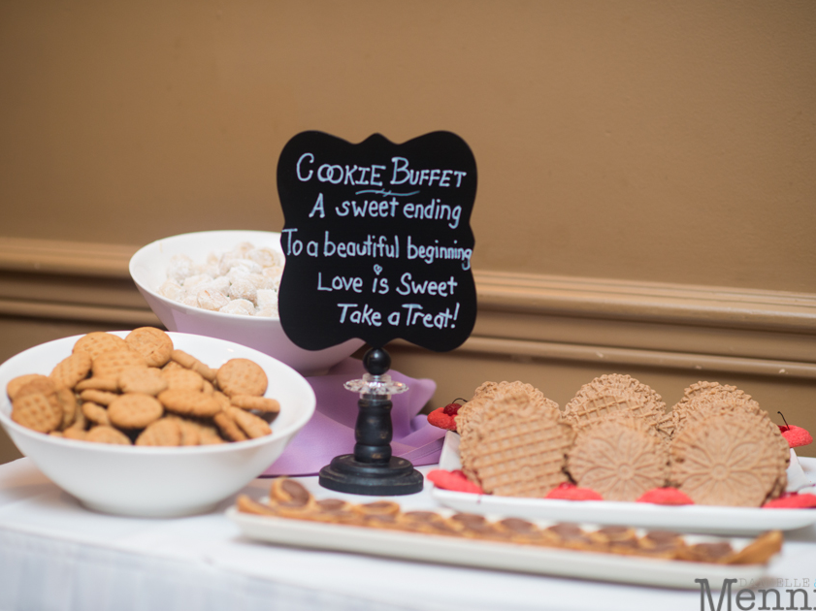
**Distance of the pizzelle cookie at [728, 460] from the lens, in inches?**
34.6 in.

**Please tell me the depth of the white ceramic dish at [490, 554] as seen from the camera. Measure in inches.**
30.3 in.

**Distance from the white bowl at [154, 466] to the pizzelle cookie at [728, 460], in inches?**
21.1 in.

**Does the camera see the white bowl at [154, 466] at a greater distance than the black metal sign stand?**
No.

